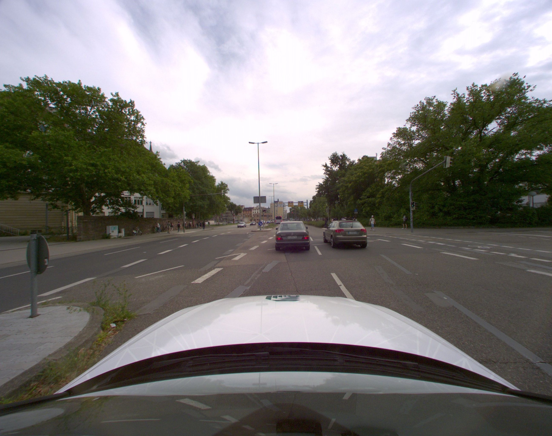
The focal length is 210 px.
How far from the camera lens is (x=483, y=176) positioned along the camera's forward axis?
23.3 metres

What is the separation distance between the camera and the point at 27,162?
51.4 ft

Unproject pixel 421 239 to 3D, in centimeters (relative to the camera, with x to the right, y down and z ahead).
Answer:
(948, 151, 1382)

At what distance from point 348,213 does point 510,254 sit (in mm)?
36070

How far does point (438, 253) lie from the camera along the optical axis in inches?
350

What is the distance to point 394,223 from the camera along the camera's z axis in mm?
27458

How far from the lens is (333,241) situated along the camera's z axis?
1048 centimetres

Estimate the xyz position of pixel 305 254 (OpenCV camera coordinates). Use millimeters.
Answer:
(1068, 1597, 8784)

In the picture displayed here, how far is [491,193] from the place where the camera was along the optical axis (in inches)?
888

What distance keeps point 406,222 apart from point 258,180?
19.4 m

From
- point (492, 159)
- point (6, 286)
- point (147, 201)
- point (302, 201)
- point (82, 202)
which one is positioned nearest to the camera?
point (6, 286)

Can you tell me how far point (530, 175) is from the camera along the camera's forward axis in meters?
22.3

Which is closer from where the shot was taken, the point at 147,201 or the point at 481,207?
the point at 481,207

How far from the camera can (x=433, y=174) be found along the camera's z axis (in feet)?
89.2

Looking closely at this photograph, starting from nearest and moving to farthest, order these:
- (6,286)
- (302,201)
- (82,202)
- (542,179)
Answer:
(6,286) → (542,179) → (82,202) → (302,201)

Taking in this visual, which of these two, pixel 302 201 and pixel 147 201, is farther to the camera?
pixel 302 201

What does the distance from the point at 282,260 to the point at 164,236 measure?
20809 millimetres

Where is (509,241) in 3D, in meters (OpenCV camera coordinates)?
(13.61, 1.45, 12.25)

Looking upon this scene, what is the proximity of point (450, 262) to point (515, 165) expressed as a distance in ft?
84.5

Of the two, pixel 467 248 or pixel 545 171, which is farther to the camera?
pixel 545 171

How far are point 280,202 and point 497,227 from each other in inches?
1988

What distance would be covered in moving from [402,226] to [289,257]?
24.0 metres

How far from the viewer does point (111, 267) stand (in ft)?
24.0
